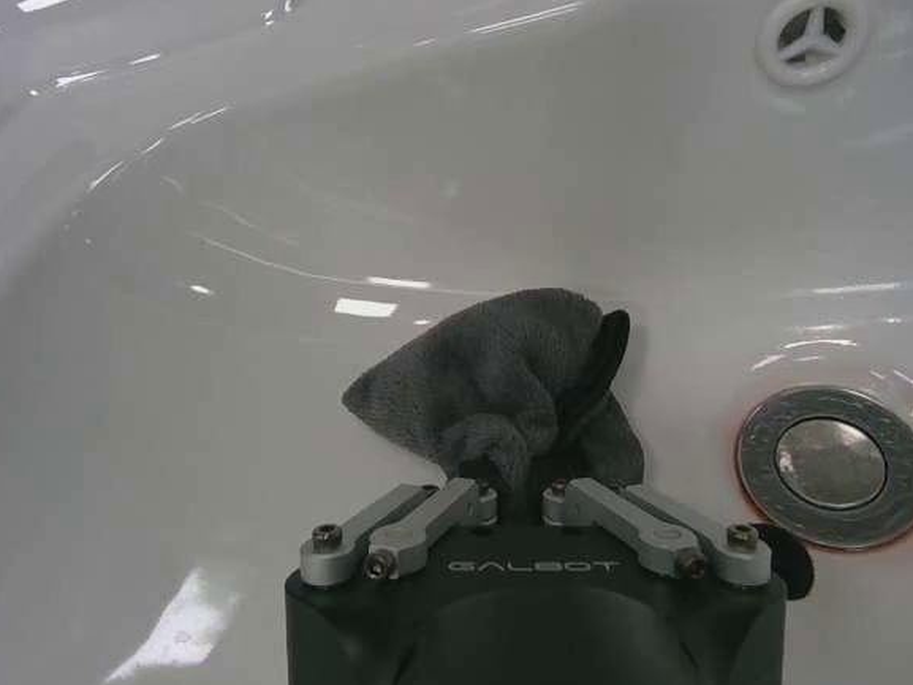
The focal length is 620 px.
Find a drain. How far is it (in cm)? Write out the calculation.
Position in the image: (833, 467)
Edges: (801, 535), (869, 399)
Span in pixels = √((869 - 801)² + (535 - 399)²) = 152 px
Physical span ≈ 5.5 cm
Distance = focal length × physical span / span in pixels = 620 × 5.5 / 152 = 22.4 cm
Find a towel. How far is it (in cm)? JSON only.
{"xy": [497, 383], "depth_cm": 20.9}
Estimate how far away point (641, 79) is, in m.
0.204
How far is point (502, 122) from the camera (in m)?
0.223
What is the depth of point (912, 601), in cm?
19.5
